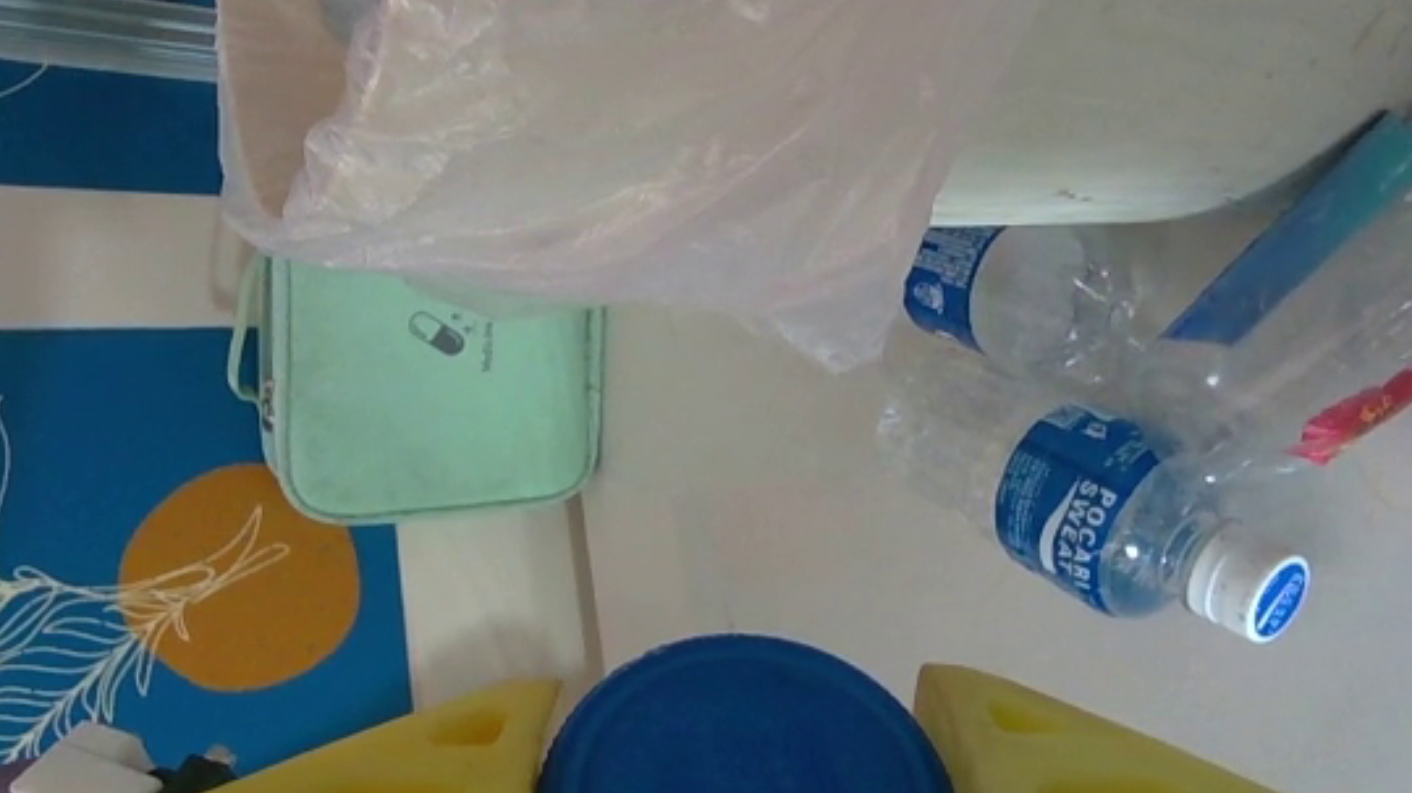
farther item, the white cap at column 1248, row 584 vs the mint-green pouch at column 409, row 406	the mint-green pouch
